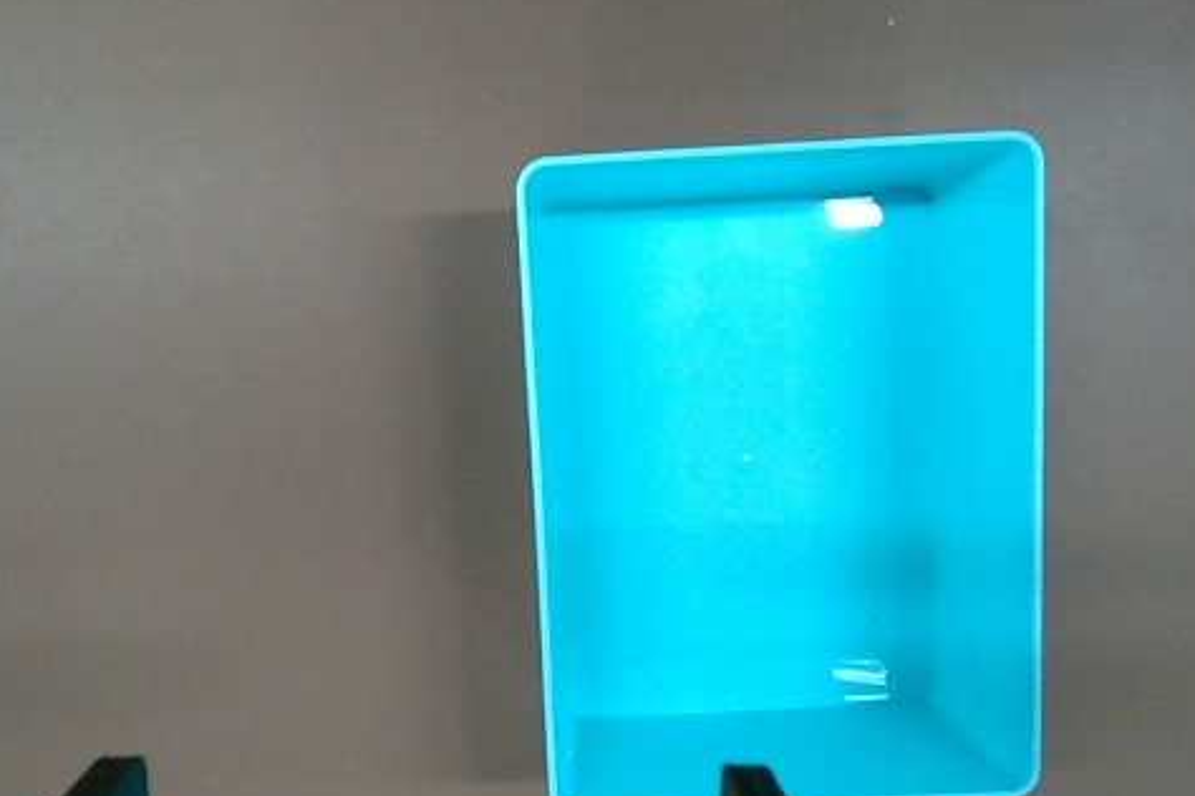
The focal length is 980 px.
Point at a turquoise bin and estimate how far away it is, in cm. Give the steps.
Position in the image: (785, 338)
Endpoints: (535, 489), (1039, 463)
Size in pixels = √((1039 − 535)² + (489 − 463)²) = 505 px
Physical size ≈ 25.3 cm
Depth = focal length × physical size / size in pixels = 980 × 25.3 / 505 = 49.1 cm
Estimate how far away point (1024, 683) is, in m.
0.456
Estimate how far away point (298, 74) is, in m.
0.534
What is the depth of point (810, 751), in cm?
51.3
